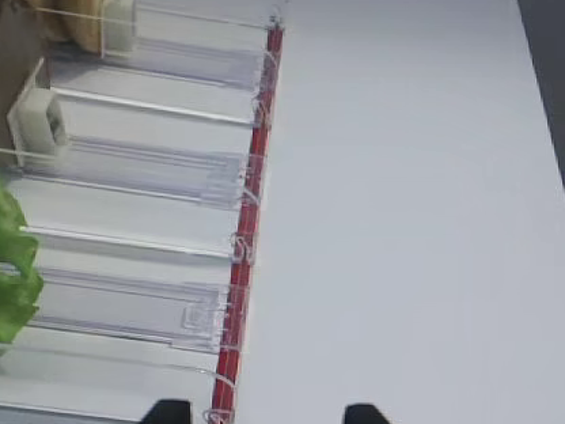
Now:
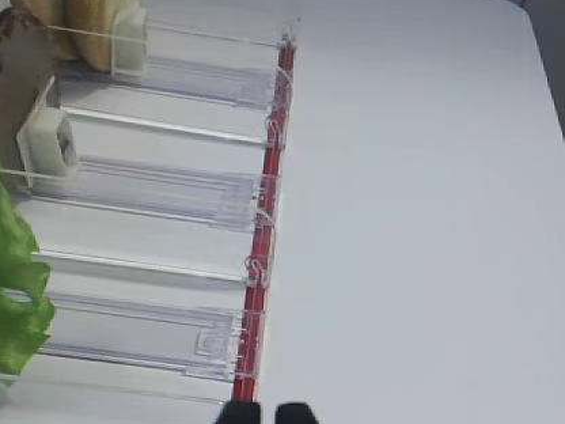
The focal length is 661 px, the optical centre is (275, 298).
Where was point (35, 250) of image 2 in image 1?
[24, 226]
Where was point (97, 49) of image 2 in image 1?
[86, 31]
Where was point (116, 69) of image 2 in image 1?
[105, 51]
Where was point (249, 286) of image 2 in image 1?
[234, 262]
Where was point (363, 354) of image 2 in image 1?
[343, 327]
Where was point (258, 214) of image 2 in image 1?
[244, 192]
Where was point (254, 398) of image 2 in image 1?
[238, 371]
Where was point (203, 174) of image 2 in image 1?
[190, 154]
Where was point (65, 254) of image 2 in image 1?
[57, 231]
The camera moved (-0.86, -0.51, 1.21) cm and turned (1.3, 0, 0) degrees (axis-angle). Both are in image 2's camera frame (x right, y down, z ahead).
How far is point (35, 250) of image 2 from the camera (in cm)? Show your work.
Match in image 1: (24, 226)
Lens distortion: small
Corrected for the turn = (24, 226) rotated by (-1.3, 0, 0) degrees = (25, 241)
Shift in x = 25 - 35 = -10 px
Pixels from centre = 25 - 275 = -250 px
Depth = (focal length * move right - pixels from centre * move ahead) / shift = (661 * (-0.86) - (-250) * 1.21) / (-10) = (-568.46 - (-302.5)) / (-10) = -265.96 / (-10) = 26.6 cm
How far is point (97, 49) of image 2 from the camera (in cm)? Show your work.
Match in image 1: (86, 31)
Lens distortion: small
Corrected for the turn = (86, 31) rotated by (-1.3, 0, 0) degrees = (88, 48)
Shift in x = 88 - 97 = -9 px, too small to triangulate
Depth: about 42.3 cm
